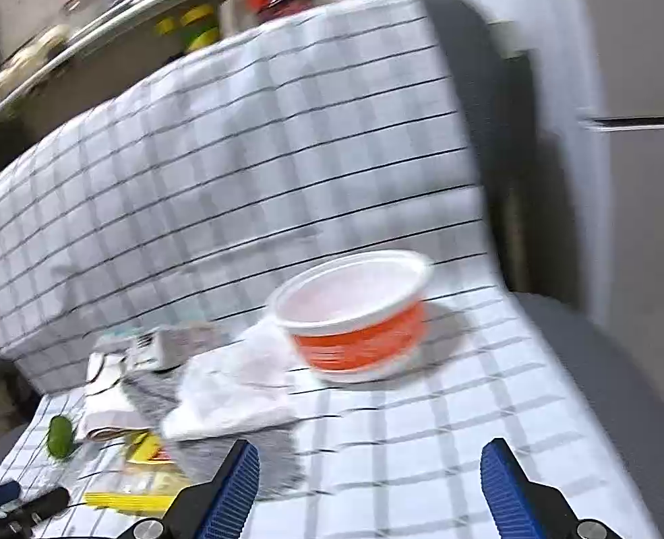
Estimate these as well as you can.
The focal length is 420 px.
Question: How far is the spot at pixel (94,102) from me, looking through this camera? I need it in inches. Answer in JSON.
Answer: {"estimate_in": 32.5}

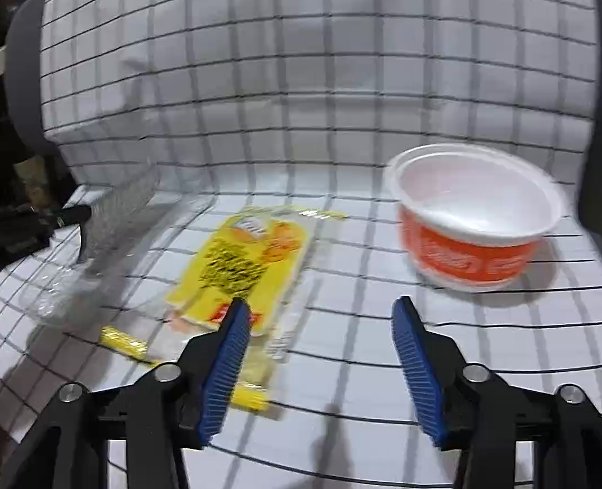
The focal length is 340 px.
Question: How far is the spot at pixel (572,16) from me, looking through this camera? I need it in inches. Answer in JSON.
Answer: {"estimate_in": 7.7}

